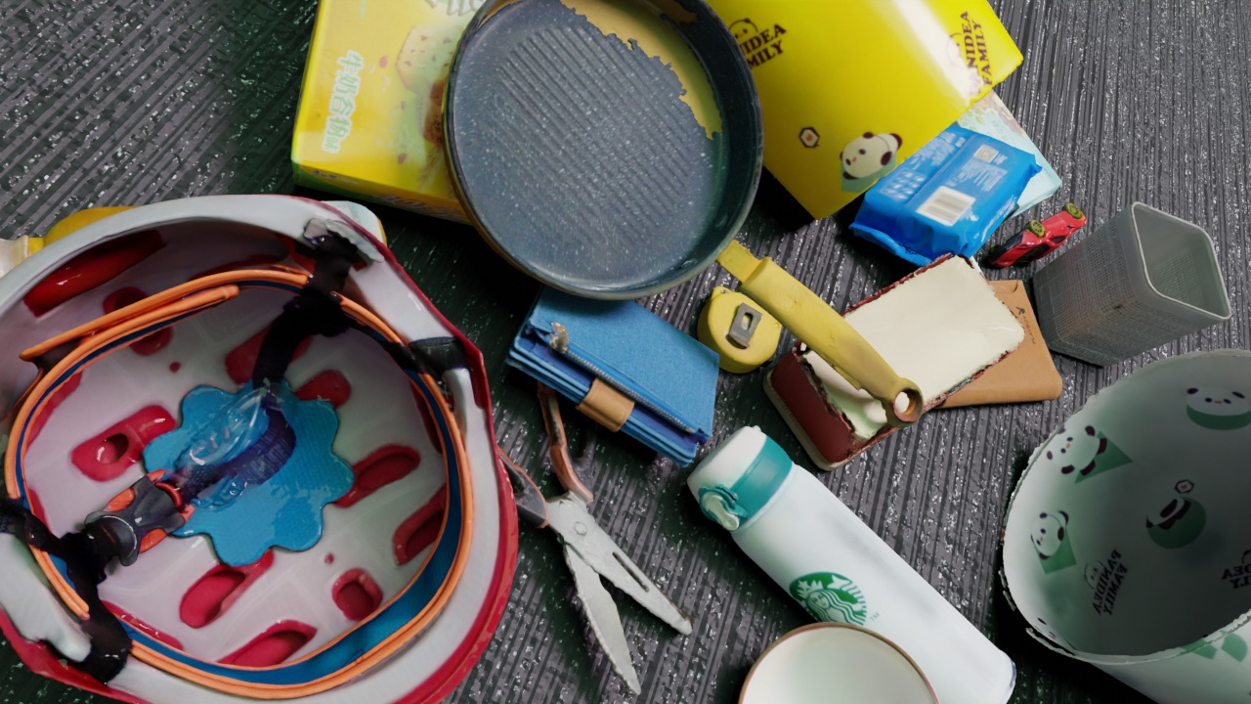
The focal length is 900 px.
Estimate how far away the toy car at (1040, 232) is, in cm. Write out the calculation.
Opposite edges: (989, 266), (1081, 210)
Actual size: about 9.5 cm
Size in pixels = sqrt((1081 - 989)^2 + (266 - 210)^2) = 108 px
Depth = focal length * actual size / size in pixels = 900 * 9.5 / 108 = 79.2 cm
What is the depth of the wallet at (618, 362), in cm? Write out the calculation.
Opposite edges: (526, 315), (712, 430)
Actual size: about 13.8 cm
Size in pixels = sqrt((712 - 526)^2 + (430 - 315)^2) = 219 px
Depth = focal length * actual size / size in pixels = 900 * 13.8 / 219 = 56.7 cm
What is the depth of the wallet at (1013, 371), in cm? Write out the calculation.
Opposite edges: (1000, 280), (1000, 403)
Actual size: about 9.9 cm
Size in pixels = 403 - 280 = 123 px
Depth = focal length * actual size / size in pixels = 900 * 9.9 / 123 = 72.4 cm
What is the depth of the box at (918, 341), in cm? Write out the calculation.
Opposite edges: (790, 427), (995, 291)
Actual size: about 17.1 cm
Size in pixels = sqrt((995 - 790)^2 + (427 - 291)^2) = 246 px
Depth = focal length * actual size / size in pixels = 900 * 17.1 / 246 = 62.6 cm
